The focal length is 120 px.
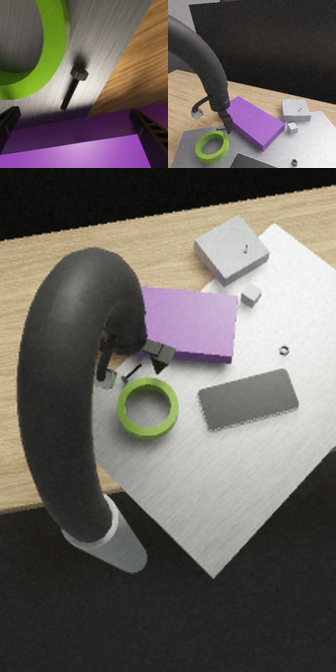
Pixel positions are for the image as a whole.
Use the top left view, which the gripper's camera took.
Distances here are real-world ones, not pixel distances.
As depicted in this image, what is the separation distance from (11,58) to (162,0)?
12.0cm

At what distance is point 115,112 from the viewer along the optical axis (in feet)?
0.407

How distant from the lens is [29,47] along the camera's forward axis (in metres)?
0.098

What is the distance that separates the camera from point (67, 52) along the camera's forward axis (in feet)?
0.328

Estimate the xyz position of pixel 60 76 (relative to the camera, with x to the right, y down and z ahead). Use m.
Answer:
(-0.021, -0.007, 0.110)

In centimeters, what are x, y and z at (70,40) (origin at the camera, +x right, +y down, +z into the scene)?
(-1.1, -3.3, 9.6)

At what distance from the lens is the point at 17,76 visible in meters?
0.100

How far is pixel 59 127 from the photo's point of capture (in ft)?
0.411

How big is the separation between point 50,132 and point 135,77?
0.096 metres

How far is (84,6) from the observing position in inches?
3.37

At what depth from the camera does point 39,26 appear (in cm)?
9.1

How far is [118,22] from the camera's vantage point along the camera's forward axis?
0.090 metres
